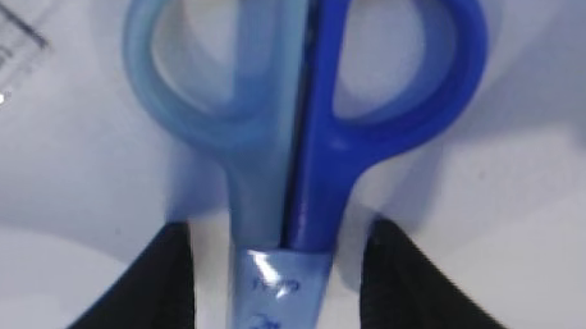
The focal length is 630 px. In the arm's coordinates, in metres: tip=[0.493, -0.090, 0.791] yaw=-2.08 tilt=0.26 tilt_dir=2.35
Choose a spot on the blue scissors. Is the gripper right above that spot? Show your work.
Blue scissors: at (297, 146)
Going straight down, the gripper lands at: (273, 240)
Offset right in the image ~ 0.004 m
Offset up in the image ~ 0.027 m
Image right, in the arm's axes = (cos(yaw), sin(yaw)) = (cos(-2.08), sin(-2.08)) = (-0.487, -0.873)
Image up, in the arm's axes = (-sin(yaw), cos(yaw)) = (0.873, -0.487)
Move = offset right * image right + offset up * image up = 0.004 * (-0.487, -0.873) + 0.027 * (0.873, -0.487) = (0.022, -0.017) m
Target = tip + move = (0.493, -0.090) + (0.022, -0.017) = (0.515, -0.107) m
Distance to move = sqrt(0.022**2 + (-0.017)**2) = 0.028 m
Lined up (within 0.02 m)? 0.028 >= 0.02, so no
